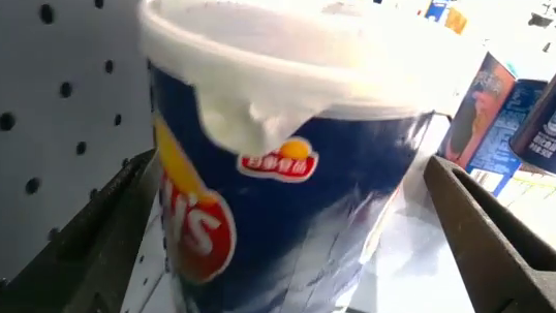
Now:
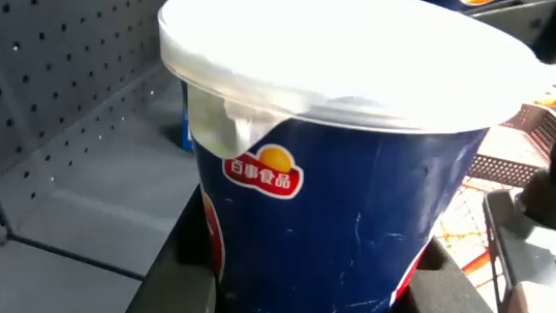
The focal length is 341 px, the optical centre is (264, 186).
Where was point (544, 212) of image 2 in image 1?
out of view
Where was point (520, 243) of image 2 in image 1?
out of view
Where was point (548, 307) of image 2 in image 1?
out of view
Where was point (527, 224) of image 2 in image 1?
out of view
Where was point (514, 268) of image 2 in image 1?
out of view
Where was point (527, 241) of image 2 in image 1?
out of view
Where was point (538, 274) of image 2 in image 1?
out of view
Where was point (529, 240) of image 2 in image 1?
out of view
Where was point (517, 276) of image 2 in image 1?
out of view
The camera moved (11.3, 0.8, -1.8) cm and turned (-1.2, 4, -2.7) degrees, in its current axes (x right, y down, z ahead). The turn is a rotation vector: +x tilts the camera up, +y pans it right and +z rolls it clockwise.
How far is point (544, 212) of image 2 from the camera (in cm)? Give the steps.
Same point in image 1: out of view, so can't triangulate
Depth ≈ 52.5 cm
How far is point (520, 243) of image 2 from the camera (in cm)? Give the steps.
Same point in image 1: out of view, so can't triangulate
Depth ≈ 52.8 cm
